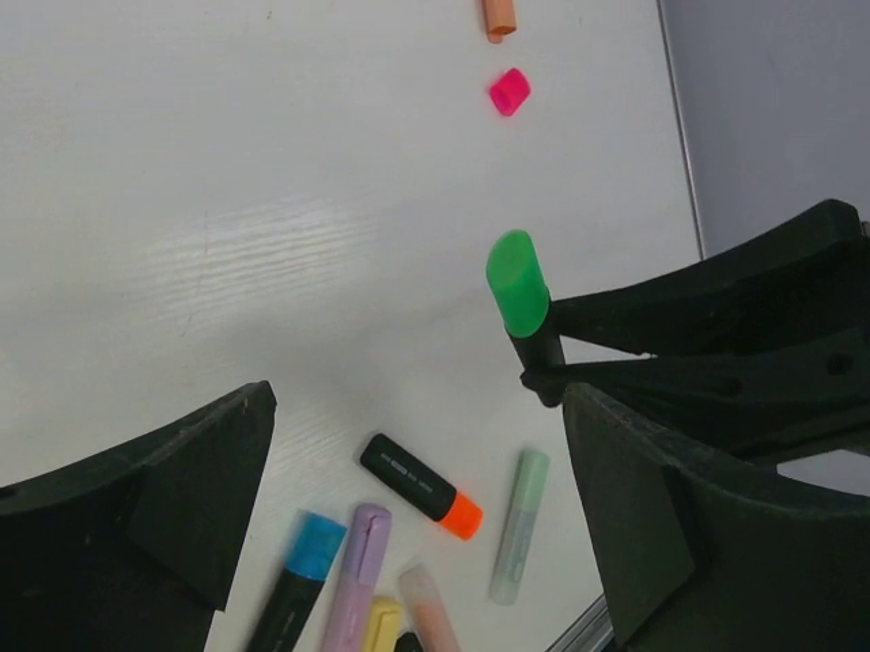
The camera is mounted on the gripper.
Which of these two is further from the camera: the pink cap at column 511, row 88, the small green cap at column 514, row 277? The pink cap.
Wider than 0.0081 m? I mean the small green cap at column 514, row 277. Yes.
Next: the black pen at column 294, row 594 or the orange cap at column 464, row 519, which is closer to the camera? The black pen.
how long the small green cap at column 514, row 277 is? Round it. Roughly 0.04 m.
